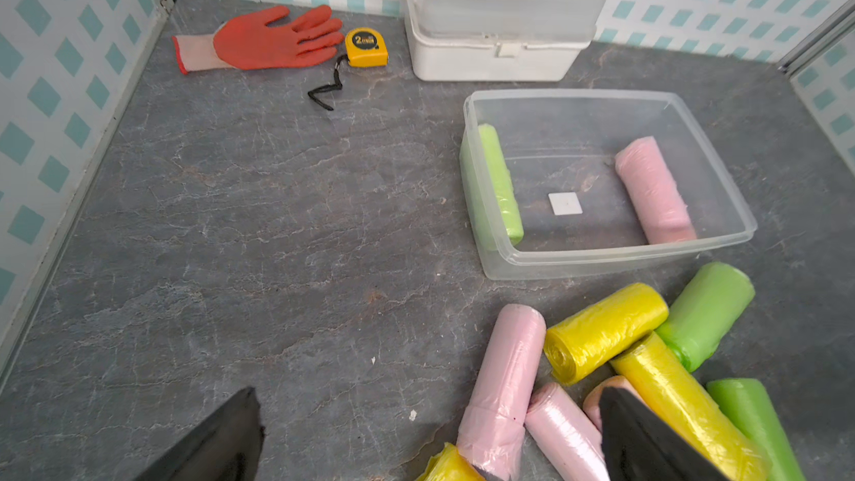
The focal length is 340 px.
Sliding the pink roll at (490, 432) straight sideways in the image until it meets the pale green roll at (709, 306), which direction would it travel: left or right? right
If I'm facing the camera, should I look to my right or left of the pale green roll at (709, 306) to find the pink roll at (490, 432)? right
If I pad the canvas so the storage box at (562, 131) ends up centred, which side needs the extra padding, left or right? right
